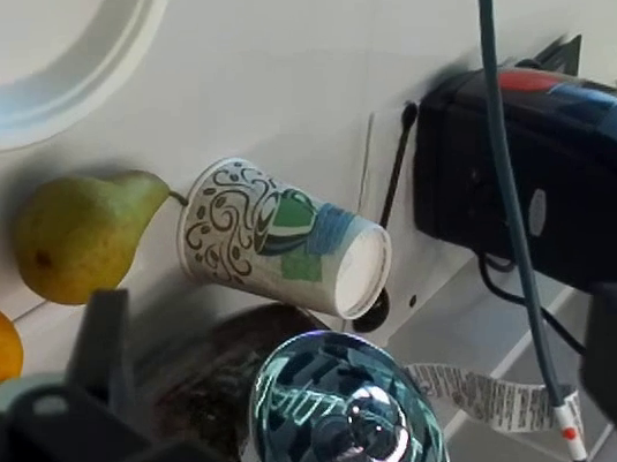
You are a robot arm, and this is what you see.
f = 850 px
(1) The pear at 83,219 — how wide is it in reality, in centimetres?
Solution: About 6.2 cm.
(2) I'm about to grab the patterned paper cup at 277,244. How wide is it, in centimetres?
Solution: About 7.0 cm.
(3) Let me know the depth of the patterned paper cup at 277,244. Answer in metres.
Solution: About 0.509 m.
